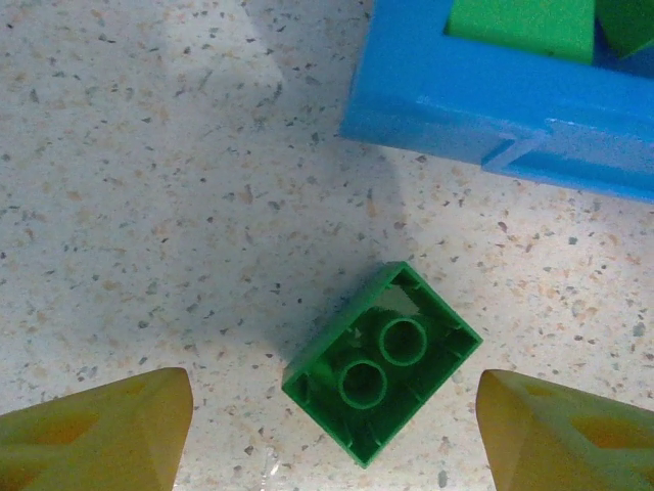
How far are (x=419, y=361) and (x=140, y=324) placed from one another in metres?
0.087

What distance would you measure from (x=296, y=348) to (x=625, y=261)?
0.387ft

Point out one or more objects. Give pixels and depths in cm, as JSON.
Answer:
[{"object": "green lego", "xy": [380, 363], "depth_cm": 11.8}]

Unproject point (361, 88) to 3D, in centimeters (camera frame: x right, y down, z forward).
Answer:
(0.7, -3.0, 7.6)

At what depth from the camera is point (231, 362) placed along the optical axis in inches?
4.98

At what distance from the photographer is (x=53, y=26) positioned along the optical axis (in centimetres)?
12.6

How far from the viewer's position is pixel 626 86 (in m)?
0.078

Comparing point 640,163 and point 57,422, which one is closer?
point 57,422

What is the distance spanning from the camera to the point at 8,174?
0.123m

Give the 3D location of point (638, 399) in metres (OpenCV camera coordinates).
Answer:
(0.108, 0.053, 0.136)

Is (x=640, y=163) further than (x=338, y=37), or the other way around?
(x=338, y=37)

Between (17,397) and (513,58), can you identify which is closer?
(513,58)

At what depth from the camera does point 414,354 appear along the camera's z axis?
0.110 metres

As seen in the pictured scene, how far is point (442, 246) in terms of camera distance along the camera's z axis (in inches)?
5.23

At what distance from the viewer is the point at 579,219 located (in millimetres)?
137

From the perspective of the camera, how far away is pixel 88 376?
0.123 meters

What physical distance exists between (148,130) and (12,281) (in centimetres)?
6.3

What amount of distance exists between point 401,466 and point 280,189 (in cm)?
9.9
